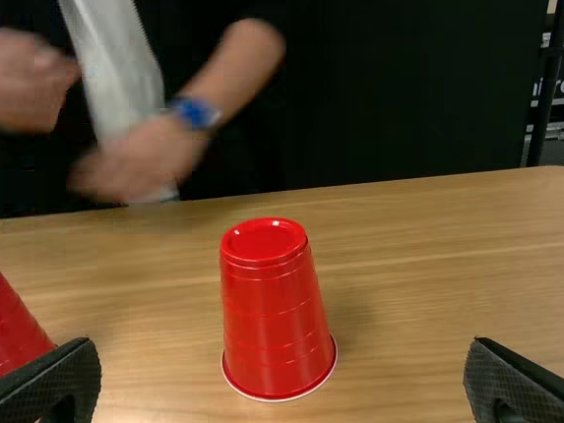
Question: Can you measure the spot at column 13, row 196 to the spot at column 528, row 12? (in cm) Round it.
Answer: My estimate is 109 cm.

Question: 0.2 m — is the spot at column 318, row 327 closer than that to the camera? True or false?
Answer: False

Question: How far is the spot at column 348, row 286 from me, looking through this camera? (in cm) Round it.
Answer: Its depth is about 39 cm.

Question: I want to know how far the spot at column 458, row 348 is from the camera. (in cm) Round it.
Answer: Depth: 31 cm.

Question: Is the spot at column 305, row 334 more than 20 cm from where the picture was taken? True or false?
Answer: True

